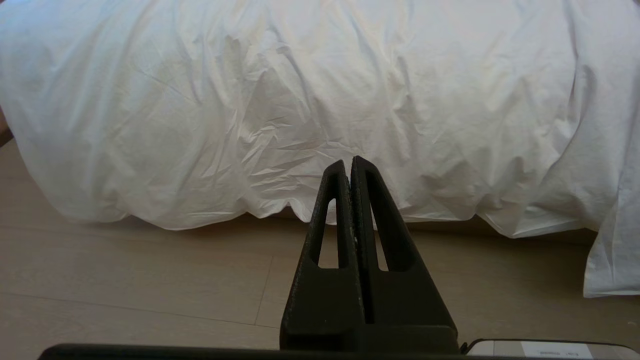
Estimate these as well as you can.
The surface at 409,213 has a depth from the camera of 69.0 centimetres.
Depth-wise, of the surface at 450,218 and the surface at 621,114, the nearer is the surface at 621,114.
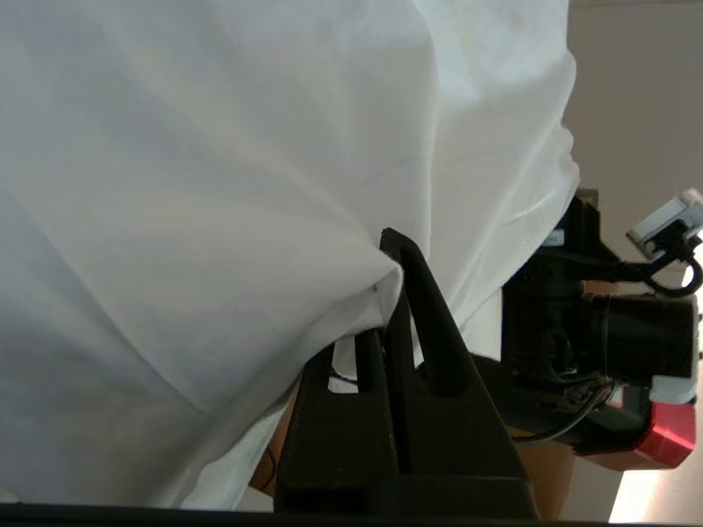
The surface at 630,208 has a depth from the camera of 97.5 centimetres.
